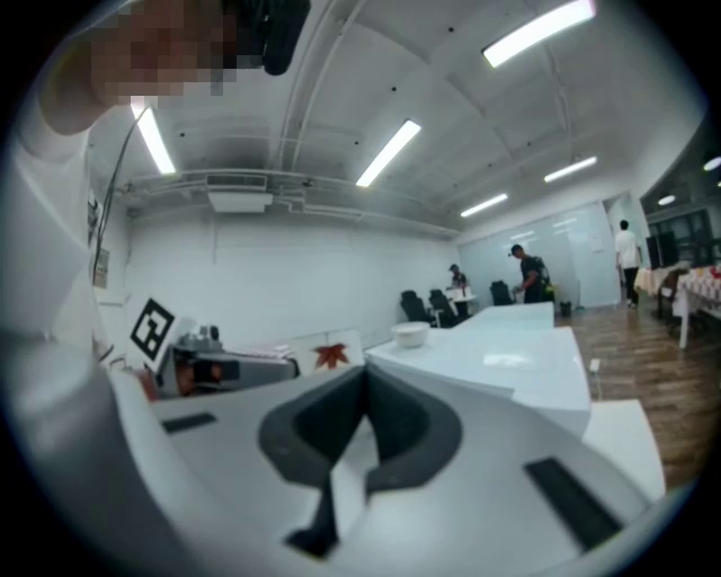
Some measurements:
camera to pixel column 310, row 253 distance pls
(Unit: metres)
3.170 m

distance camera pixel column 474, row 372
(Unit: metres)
0.226 m

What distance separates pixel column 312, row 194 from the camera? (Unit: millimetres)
3031 mm

